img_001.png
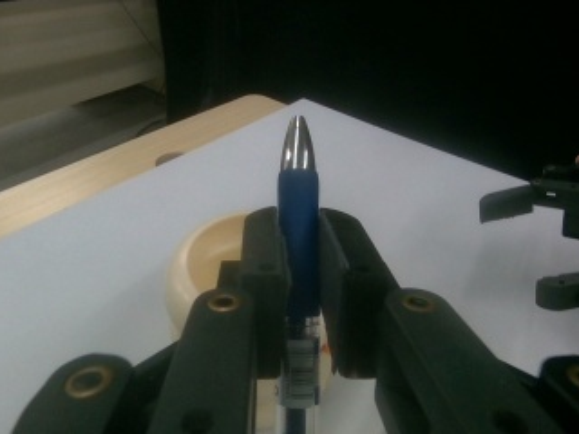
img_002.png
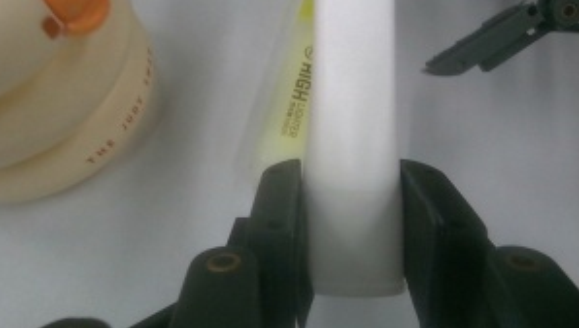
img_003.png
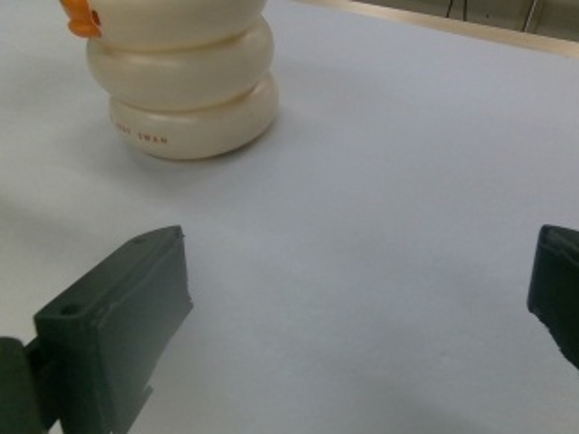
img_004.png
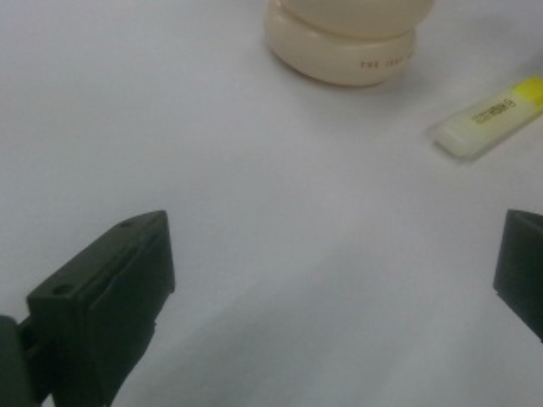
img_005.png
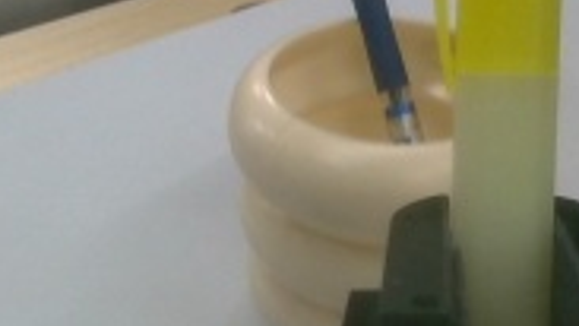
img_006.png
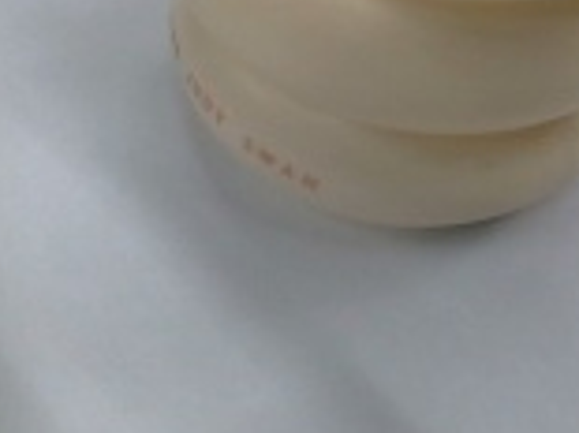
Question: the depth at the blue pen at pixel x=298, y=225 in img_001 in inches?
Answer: about 3.6 inches

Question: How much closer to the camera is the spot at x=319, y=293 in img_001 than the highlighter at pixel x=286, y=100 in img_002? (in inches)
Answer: 3.4 inches

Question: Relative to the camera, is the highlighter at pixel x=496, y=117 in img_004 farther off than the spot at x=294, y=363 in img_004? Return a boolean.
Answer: true

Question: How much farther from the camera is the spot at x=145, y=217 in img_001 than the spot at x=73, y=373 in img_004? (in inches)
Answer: 12.1 inches

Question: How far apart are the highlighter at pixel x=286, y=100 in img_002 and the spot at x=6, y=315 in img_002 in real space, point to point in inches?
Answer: about 5.2 inches

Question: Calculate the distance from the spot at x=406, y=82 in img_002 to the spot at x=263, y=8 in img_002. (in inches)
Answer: about 3.1 inches

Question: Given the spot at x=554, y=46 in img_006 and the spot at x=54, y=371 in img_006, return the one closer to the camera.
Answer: the spot at x=554, y=46 in img_006

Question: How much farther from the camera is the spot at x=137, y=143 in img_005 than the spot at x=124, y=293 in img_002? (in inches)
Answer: 7.9 inches

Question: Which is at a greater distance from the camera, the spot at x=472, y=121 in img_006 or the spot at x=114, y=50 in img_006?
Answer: the spot at x=114, y=50 in img_006

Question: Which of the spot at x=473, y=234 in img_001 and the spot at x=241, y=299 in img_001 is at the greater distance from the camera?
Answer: the spot at x=473, y=234 in img_001

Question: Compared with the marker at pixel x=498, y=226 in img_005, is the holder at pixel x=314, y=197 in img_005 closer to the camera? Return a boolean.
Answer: false

